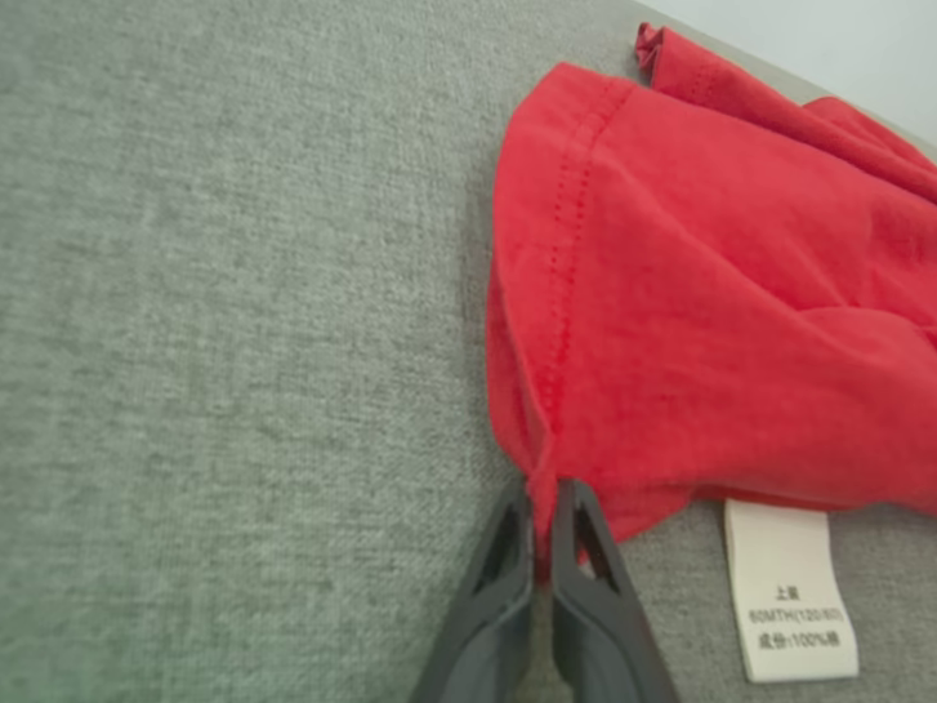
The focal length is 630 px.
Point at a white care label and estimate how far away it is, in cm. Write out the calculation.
Location: (788, 601)
Edges: (773, 507), (805, 679)
Size in the image = √((805 - 773)² + (679 - 507)²) = 175 px
Physical size ≈ 3.1 cm
Depth = focal length × physical size / size in the image = 630 × 3.1 / 175 = 11.2 cm
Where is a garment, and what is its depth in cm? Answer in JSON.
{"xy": [794, 334], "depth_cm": 11.7}
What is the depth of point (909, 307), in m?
0.173
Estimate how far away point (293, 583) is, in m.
0.081
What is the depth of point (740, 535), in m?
0.114
